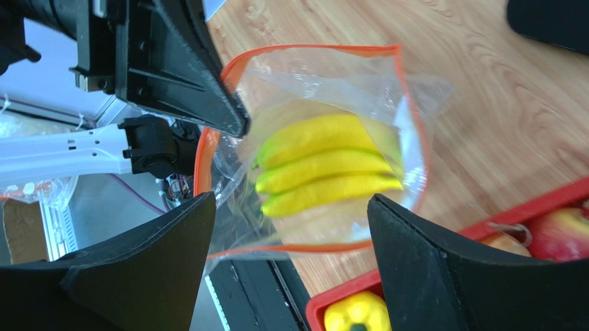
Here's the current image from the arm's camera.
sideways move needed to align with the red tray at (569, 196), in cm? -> right: 24.2
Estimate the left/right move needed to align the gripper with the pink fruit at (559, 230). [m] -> right: 0.239
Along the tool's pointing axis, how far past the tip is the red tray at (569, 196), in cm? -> 6.0
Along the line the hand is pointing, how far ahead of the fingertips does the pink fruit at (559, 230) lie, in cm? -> 3.9
